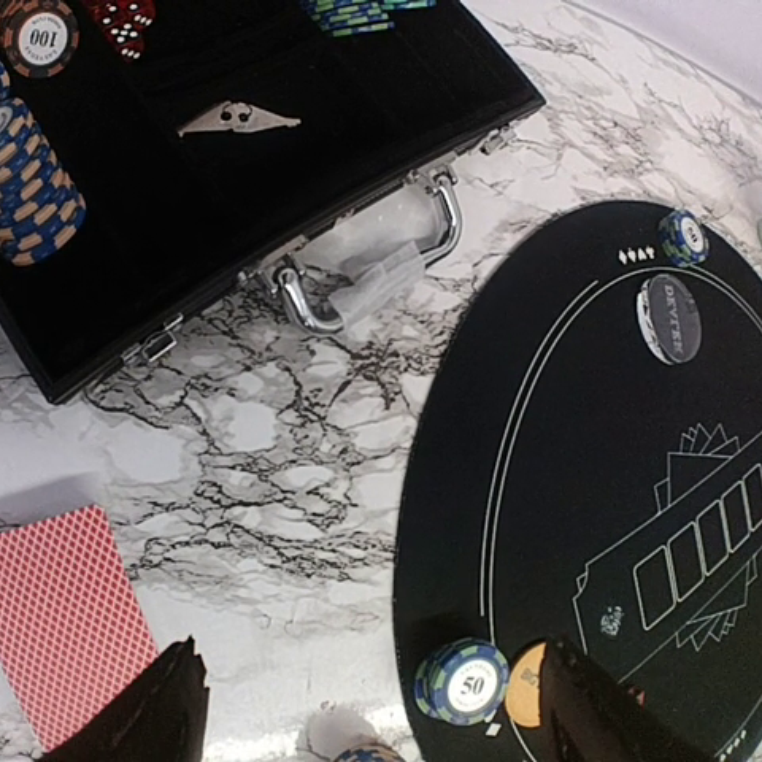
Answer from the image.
Only counting the approach direction, the red-backed card is forward of the fingertip plane by 0.054 metres.
The side offset from the fingertips to the marble works out to 0.051 metres left.
Relative to the end effector, the black case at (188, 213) falls on the left.
The axial distance from the jaws to the black case is 0.148 metres.
